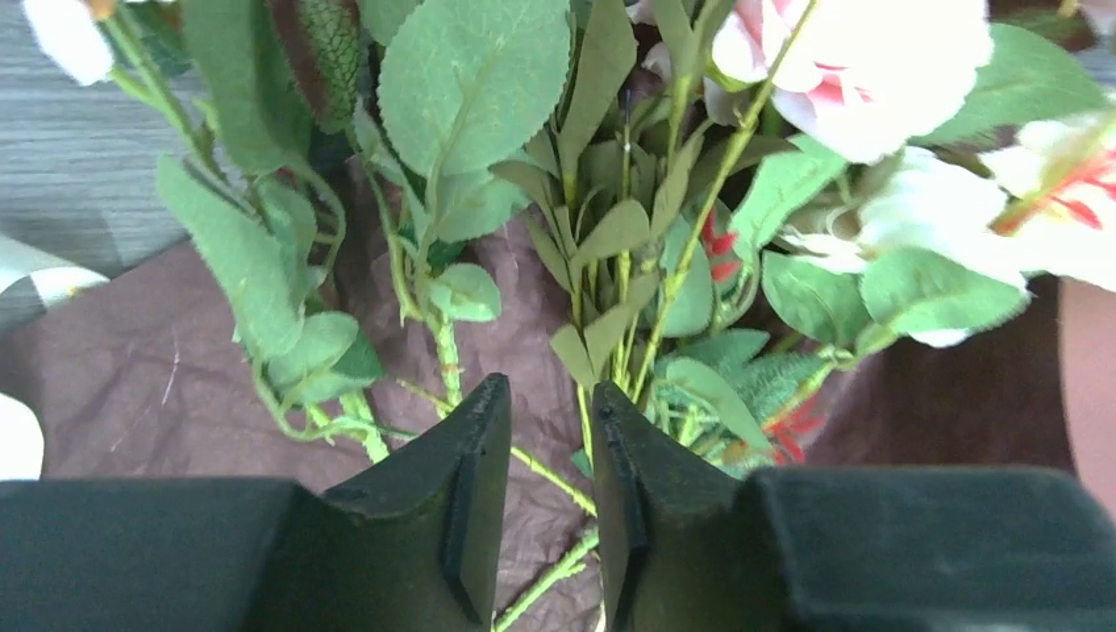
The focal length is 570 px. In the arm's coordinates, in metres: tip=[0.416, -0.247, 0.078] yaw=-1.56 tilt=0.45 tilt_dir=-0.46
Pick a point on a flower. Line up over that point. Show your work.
Flower: pixel (87, 42)
Going straight down, the gripper lands at: (517, 302)
Gap right in the picture ≈ -0.078 m
Gap up in the picture ≈ 0.082 m
Picture right, in the arm's axes = (cos(yaw), sin(yaw)) = (cos(-1.56), sin(-1.56)) = (0.011, -1.000)
Picture up, in the arm's axes = (-sin(yaw), cos(yaw)) = (1.000, 0.011)
Move = gap right × picture right + gap up × picture up = -0.078 × (0.011, -1.000) + 0.082 × (1.000, 0.011) = (0.081, 0.079) m
New position = tip + move = (0.416, -0.247) + (0.081, 0.079) = (0.497, -0.168) m
Distance to move = √(0.081² + 0.079²) = 0.113 m
Lined up before moving (within 0.02 m)? 0.113 ≥ 0.02, so no
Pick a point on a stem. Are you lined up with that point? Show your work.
Stem: pixel (567, 566)
Going straight down, the gripper lands at: (517, 302)
Gap right in the picture ≈ 0.020 m
Gap up in the picture ≈ -0.138 m
Picture right, in the arm's axes = (cos(yaw), sin(yaw)) = (cos(-1.56), sin(-1.56)) = (0.011, -1.000)
Picture up, in the arm's axes = (-sin(yaw), cos(yaw)) = (1.000, 0.011)
Move = gap right × picture right + gap up × picture up = 0.020 × (0.011, -1.000) + (-0.138) × (1.000, 0.011) = (-0.138, -0.022) m
New position = tip + move = (0.416, -0.247) + (-0.138, -0.022) = (0.278, -0.269) m
Distance to move = √((-0.138)² + (-0.022)²) = 0.140 m
Lined up (within 0.02 m)? 0.140 ≥ 0.02, so no
